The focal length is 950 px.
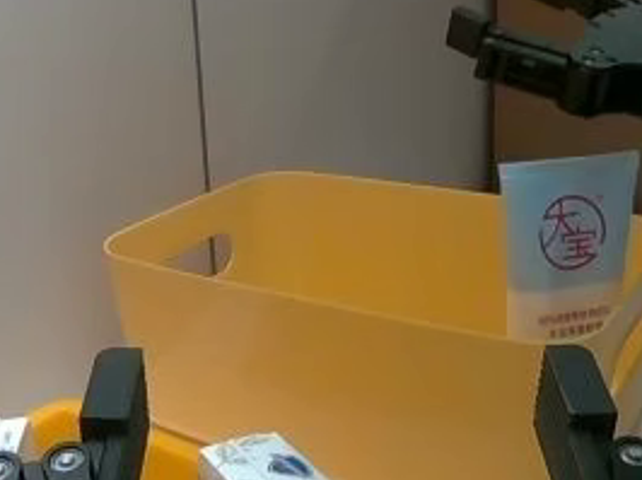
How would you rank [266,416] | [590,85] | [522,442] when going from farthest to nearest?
[266,416] → [522,442] → [590,85]

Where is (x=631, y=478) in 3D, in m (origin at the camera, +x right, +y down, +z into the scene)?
(0.051, 0.039, 0.158)

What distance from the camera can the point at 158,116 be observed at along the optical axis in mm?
623

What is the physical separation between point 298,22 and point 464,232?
219 millimetres

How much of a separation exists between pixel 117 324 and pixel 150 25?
0.643ft

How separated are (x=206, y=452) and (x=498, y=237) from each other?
0.318m

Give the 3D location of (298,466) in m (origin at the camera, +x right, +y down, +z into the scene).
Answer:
(-0.009, 0.084, 0.358)

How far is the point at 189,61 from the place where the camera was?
63.8cm

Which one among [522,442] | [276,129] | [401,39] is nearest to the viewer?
[522,442]

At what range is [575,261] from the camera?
1.592 feet

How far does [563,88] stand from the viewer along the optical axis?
403 millimetres

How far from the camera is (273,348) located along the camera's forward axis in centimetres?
50.0

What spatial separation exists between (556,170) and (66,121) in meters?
0.284

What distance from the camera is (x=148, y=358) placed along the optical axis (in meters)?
0.561

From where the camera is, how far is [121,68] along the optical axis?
0.588 metres

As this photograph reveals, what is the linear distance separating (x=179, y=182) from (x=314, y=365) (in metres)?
0.214

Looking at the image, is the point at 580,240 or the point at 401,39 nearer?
the point at 580,240

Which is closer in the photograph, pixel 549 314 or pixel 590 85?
pixel 590 85

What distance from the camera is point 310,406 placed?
0.503m

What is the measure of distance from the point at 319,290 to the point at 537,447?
0.958 ft

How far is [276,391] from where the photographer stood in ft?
1.679

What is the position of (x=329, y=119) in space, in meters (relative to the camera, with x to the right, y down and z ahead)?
(0.007, -0.101, 0.792)
